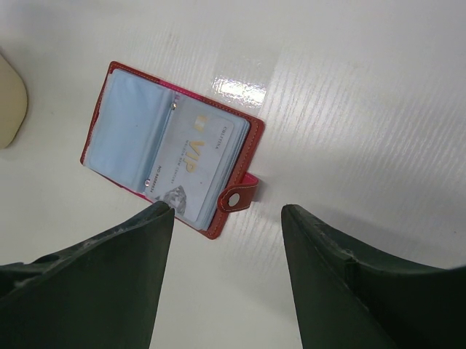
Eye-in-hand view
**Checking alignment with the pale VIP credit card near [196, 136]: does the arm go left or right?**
Left for the pale VIP credit card near [196, 136].

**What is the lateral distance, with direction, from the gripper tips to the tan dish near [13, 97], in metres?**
Looks like 0.223 metres left.

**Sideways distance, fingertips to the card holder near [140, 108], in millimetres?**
Roughly 76 millimetres left for the card holder near [140, 108].

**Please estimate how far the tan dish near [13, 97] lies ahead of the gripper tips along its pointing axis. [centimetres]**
I'd say 16.5 centimetres.

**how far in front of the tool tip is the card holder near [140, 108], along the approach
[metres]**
Looks like 0.118 metres.

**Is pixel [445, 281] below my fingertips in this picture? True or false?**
True.

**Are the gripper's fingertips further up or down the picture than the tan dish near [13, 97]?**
The gripper's fingertips are further down in the picture.

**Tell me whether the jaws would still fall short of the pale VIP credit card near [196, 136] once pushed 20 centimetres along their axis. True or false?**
False

